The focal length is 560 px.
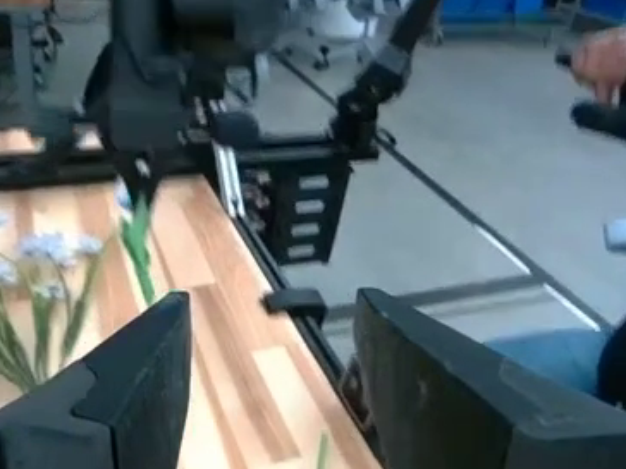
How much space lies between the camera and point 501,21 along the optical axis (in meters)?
5.073

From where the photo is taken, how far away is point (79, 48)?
317.0cm

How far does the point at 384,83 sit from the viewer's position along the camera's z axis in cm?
79.4

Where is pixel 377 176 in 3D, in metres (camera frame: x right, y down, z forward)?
(0.303, -0.287, 2.790)

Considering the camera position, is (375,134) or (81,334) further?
(375,134)

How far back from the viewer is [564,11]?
17.469ft

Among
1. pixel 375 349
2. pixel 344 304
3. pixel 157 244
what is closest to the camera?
pixel 375 349

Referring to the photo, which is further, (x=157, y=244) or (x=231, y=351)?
(x=157, y=244)

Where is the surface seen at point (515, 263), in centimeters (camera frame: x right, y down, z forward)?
(77.9, 11.2, 232.8)

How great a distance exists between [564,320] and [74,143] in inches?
78.29

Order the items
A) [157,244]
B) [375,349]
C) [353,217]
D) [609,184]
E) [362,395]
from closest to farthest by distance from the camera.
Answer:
[375,349]
[362,395]
[157,244]
[353,217]
[609,184]

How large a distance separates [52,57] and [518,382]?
11.192 feet

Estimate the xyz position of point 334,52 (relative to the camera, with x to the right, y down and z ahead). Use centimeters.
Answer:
(14.5, -132.1, 406.1)

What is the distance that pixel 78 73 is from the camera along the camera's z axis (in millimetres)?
2927

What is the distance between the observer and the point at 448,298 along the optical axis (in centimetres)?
205.7

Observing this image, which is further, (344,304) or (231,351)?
(344,304)

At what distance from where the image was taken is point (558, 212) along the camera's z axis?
9.036ft

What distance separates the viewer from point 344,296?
1.958 meters

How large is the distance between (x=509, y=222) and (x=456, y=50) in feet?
9.325

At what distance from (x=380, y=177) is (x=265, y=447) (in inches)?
95.14

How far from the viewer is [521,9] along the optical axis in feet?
16.729

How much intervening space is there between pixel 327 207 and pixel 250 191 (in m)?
0.129

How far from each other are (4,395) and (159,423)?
42.1 cm
